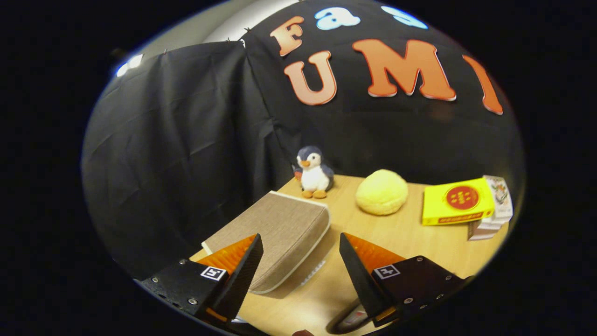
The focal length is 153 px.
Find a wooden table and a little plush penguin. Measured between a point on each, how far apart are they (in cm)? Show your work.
Wooden table: pixel (420, 242), depth ≈ 29.0 cm
Little plush penguin: pixel (314, 172), depth ≈ 64.7 cm
Gap in the image plane ≈ 36.1 cm
Depth gap = 64.7 − 29.0 = 35.7 cm
Straight-line distance = √(gap in the image plane² + depth gap²) = √(36.1² + 35.7²) = 50.8 cm
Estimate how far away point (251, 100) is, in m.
0.953
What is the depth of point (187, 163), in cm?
70.6
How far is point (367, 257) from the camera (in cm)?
9.2
